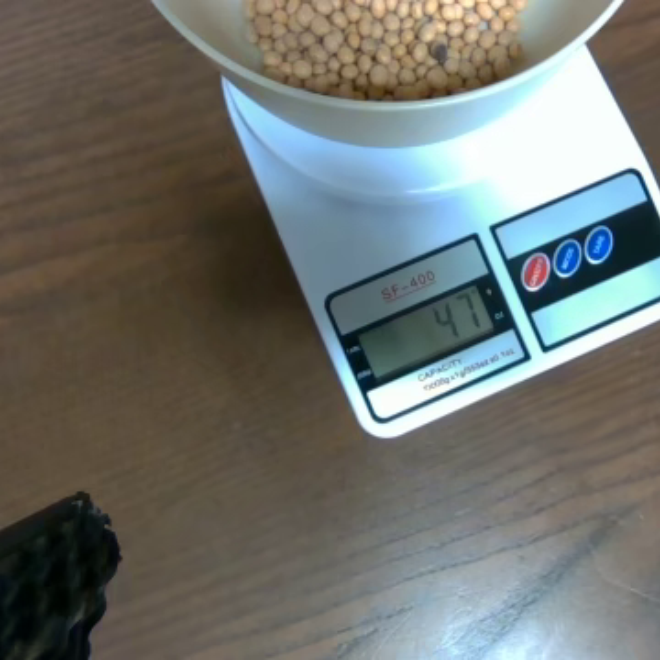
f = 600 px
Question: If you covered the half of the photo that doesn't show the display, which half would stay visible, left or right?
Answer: right

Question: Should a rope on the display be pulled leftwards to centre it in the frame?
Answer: yes

